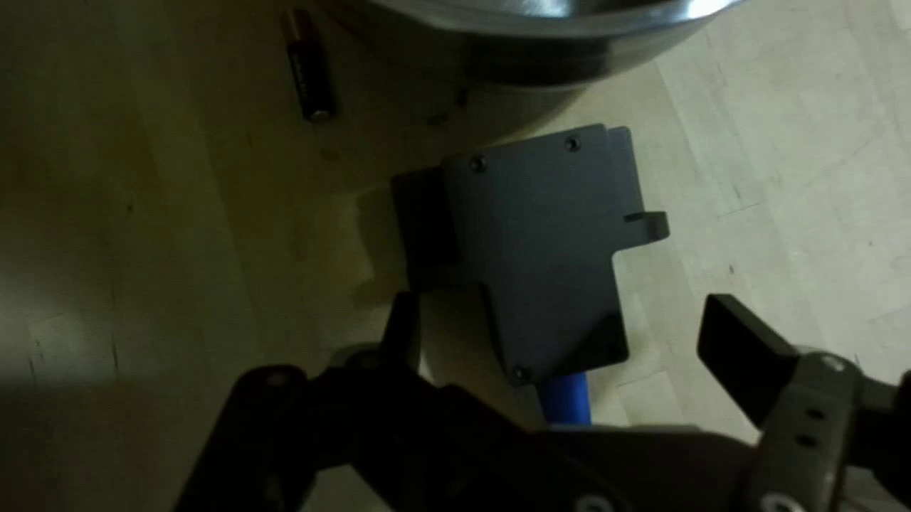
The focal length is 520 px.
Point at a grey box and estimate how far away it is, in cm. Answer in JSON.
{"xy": [545, 241], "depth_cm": 18.6}
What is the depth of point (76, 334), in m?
0.23
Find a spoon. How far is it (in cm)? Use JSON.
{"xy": [566, 398], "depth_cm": 20.5}
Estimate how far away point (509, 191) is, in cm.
18.3
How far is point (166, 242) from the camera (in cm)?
23.1
